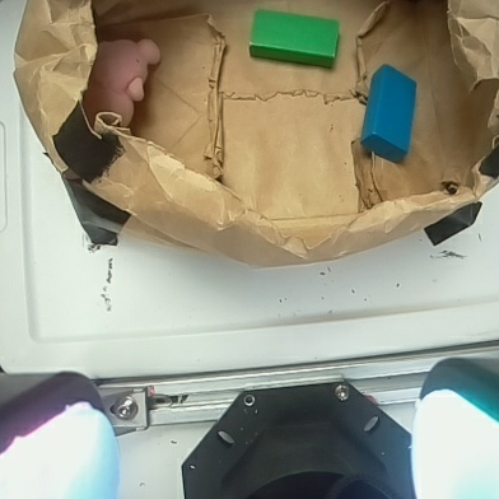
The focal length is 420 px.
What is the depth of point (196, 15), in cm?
30.7
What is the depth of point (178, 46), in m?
0.306
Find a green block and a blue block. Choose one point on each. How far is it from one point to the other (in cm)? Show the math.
Green block: at (289, 37), depth ≈ 29.3 cm
Blue block: at (391, 101), depth ≈ 27.7 cm
Difference in the image plane ≈ 8.4 cm
Depth difference = 29.3 - 27.7 = 1.6 cm
Total distance = sqrt(difference in the image plane^2 + depth difference^2) = sqrt(8.4^2 + 1.6^2) = 8.6 cm
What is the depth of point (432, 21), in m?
0.297
